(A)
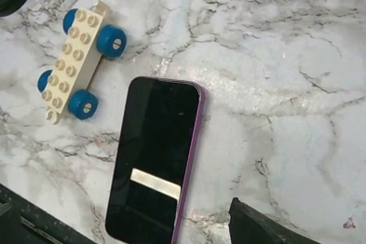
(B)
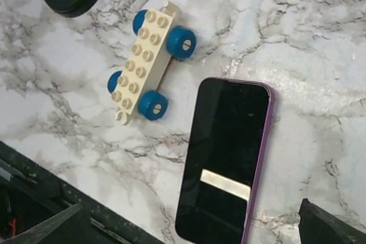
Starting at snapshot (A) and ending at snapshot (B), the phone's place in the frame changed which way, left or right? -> Right.
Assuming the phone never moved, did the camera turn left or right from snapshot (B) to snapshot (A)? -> Right.
